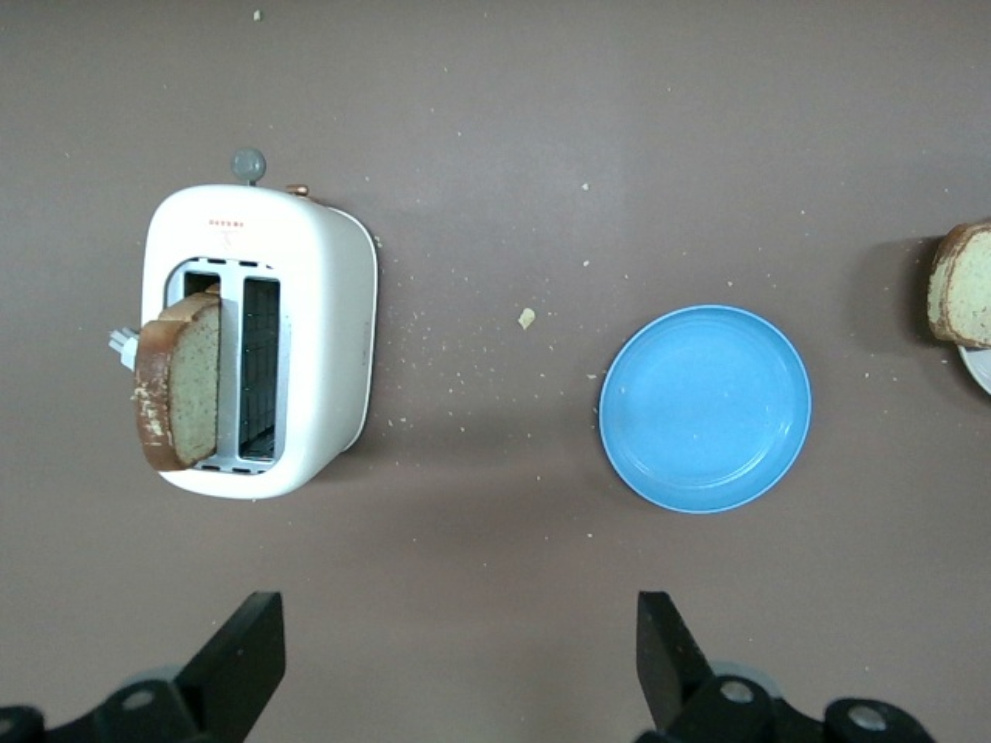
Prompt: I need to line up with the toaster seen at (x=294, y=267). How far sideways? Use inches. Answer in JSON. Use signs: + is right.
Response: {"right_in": -5}

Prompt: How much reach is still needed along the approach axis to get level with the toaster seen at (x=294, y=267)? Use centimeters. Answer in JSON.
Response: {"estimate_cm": 25}

